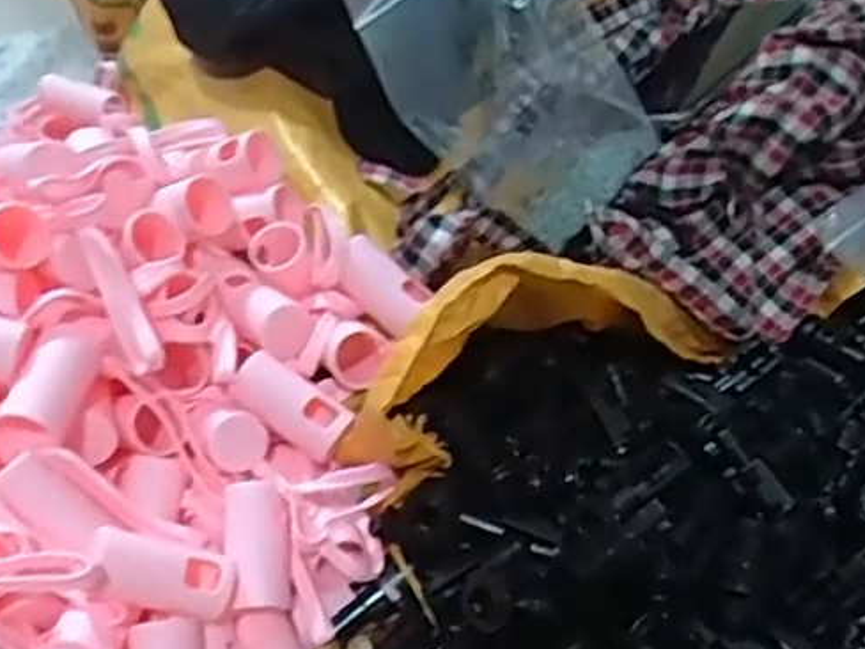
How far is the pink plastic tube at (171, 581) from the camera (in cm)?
45.0
